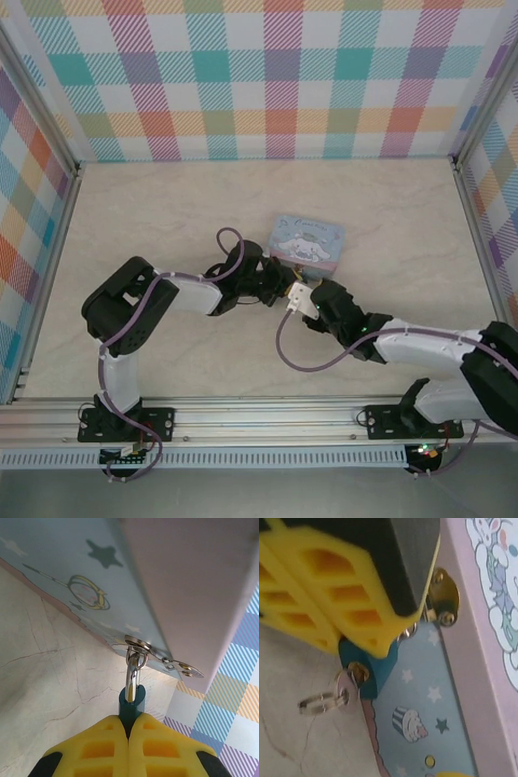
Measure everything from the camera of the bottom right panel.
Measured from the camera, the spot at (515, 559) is 159 millimetres away.
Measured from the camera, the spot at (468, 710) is 130 millimetres away.
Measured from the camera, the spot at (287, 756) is 139 millimetres away.
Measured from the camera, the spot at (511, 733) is 127 millimetres away.
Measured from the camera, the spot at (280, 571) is 71 millimetres away.
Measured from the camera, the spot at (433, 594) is 127 millimetres away.
